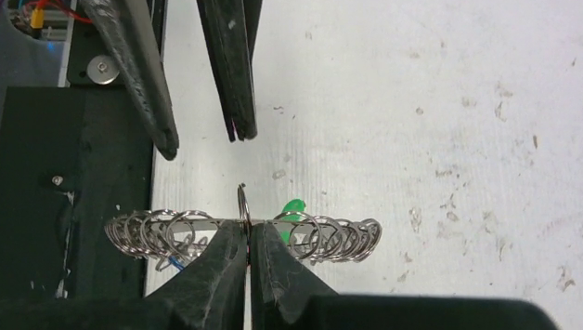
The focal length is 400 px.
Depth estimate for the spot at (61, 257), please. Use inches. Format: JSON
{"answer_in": 12.2}

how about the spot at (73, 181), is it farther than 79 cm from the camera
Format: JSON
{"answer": false}

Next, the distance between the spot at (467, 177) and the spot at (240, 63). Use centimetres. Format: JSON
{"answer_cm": 31.4}

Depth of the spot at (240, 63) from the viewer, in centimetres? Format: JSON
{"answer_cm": 11.1}

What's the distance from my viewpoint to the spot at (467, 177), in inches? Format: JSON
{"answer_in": 14.6}

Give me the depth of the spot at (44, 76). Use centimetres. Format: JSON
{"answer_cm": 35.3}

